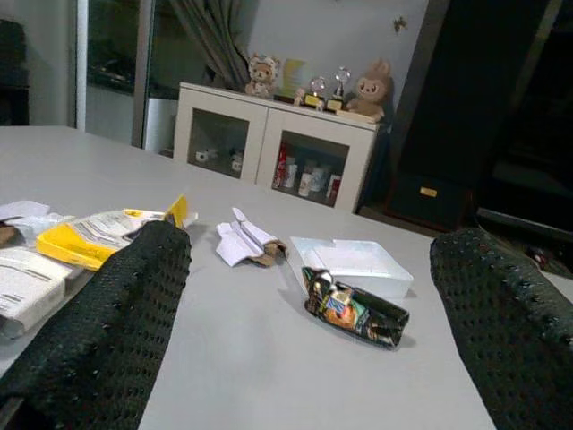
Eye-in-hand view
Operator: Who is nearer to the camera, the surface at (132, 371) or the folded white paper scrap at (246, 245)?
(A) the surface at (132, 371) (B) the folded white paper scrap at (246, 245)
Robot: A
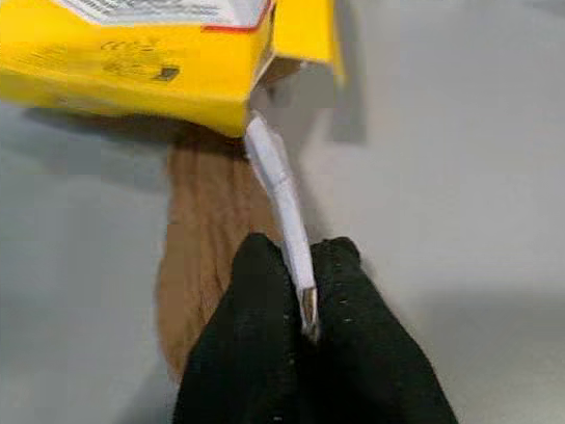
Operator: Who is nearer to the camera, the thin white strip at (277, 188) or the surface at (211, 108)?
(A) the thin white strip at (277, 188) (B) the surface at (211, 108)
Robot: A
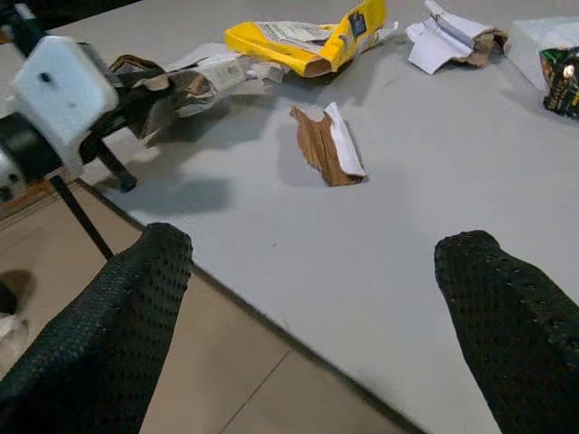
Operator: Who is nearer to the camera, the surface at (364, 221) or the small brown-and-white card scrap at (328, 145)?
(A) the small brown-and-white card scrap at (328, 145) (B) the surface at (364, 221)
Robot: B
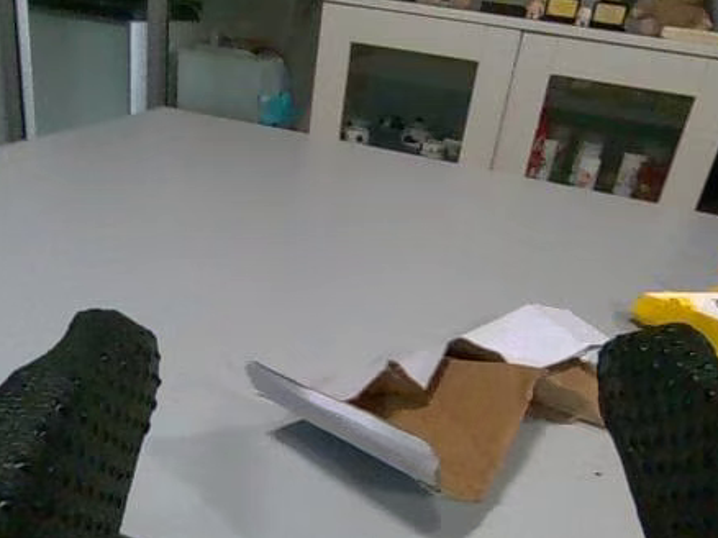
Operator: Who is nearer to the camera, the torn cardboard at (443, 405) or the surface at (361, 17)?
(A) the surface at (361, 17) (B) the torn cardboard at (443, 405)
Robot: B
